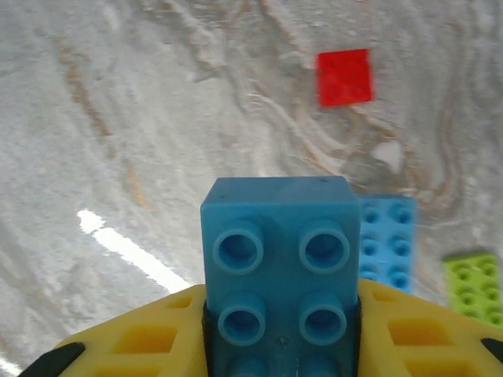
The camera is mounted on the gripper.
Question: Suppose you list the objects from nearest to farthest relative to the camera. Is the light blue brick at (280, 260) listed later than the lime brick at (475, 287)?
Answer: no

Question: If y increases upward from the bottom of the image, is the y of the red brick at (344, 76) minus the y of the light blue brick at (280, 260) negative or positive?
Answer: positive

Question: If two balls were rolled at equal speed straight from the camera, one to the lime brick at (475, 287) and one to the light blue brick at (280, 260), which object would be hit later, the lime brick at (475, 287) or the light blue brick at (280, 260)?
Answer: the lime brick

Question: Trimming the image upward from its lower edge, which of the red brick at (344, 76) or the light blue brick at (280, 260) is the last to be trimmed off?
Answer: the red brick

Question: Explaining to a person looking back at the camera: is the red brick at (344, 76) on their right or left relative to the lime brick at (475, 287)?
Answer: right

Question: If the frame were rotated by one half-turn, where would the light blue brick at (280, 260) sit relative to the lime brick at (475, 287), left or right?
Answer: right

